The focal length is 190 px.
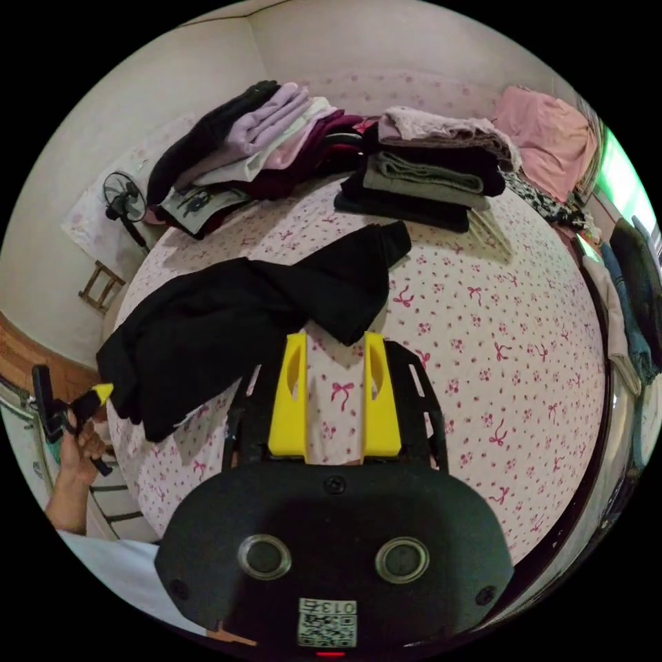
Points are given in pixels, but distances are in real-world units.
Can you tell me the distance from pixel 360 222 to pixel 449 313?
21.4 centimetres

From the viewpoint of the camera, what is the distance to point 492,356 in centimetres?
18.7

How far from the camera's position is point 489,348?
0.192 m

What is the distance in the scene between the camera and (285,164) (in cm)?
27.4

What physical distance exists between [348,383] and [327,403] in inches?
1.21

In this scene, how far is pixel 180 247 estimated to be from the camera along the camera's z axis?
1.258ft

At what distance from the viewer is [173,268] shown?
13.82 inches

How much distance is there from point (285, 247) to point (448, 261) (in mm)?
263

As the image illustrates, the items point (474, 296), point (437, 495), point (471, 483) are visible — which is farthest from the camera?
point (474, 296)

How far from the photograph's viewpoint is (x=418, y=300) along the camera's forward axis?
0.753ft

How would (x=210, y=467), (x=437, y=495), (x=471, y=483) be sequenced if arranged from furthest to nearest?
(x=210, y=467), (x=471, y=483), (x=437, y=495)

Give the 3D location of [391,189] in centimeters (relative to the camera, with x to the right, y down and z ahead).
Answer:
(9.4, -23.3, 25.0)

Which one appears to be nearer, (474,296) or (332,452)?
(332,452)

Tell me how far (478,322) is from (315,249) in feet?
0.848

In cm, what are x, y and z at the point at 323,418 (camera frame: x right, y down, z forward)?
(-1.0, 8.9, 19.5)

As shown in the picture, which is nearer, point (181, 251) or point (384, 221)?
point (384, 221)

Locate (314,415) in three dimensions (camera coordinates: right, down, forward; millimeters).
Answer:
(-20, 86, 198)

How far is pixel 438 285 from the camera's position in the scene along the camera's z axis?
0.233 meters

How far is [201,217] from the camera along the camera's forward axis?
311mm

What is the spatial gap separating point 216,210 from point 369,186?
1.036 feet

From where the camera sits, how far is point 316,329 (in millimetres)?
233

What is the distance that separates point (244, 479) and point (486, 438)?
239 mm

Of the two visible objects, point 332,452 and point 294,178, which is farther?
point 294,178
